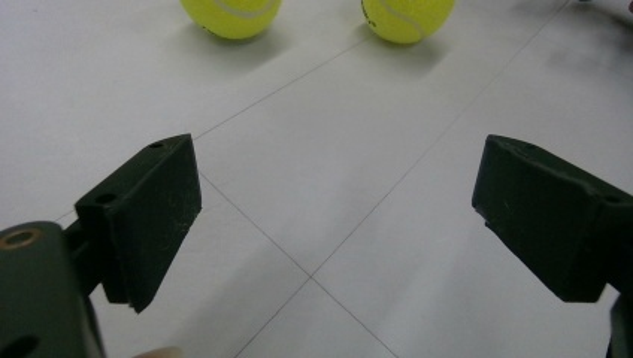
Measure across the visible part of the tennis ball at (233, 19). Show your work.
Real size ≈ 5.0 cm
Edge pixels: (191, 19), (272, 19)
Size in the image = 272 - 191 = 81 px
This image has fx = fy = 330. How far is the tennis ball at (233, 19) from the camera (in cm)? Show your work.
Distance from the camera = focal length · real size / size in the image = 330 · 5.0 / 81 = 20.4 cm
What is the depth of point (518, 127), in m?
0.210
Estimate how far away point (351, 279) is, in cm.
13.4
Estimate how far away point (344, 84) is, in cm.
21.1
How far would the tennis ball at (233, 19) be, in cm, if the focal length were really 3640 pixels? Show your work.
Distance from the camera = focal length · real size / size in the image = 3640 · 5.0 / 81 = 224.7 cm
